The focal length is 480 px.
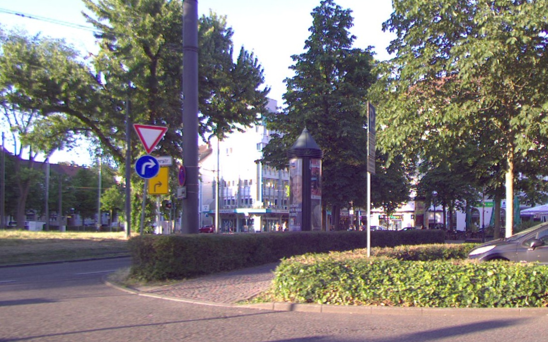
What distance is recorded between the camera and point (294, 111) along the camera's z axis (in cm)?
2547

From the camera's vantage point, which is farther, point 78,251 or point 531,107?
point 78,251

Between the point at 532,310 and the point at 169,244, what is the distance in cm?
755

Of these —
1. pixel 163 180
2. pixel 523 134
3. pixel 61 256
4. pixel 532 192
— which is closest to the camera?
pixel 523 134

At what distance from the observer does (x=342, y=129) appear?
73.9 feet

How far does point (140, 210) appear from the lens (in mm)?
40656

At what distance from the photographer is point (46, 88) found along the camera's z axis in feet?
117

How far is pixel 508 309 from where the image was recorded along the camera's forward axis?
6.79m

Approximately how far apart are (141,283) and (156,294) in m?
1.45

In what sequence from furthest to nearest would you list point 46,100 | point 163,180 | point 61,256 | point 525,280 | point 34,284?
point 46,100 → point 61,256 → point 163,180 → point 34,284 → point 525,280

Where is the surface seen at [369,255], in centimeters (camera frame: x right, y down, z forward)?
(185, 157, 899)

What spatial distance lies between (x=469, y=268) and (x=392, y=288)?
1.51 meters

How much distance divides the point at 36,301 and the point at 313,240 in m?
11.6

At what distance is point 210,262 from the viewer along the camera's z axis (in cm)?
1218

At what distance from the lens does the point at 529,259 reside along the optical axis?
361 inches

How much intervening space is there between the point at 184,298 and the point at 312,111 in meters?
15.9

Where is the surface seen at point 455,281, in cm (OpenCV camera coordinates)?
(301, 176, 745)

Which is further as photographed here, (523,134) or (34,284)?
(523,134)

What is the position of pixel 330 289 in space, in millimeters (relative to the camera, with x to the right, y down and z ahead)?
(912, 1847, 7577)

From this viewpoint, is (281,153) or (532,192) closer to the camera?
(281,153)

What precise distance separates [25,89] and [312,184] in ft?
81.6

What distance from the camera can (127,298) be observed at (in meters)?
8.38

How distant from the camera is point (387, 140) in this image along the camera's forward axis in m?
11.6
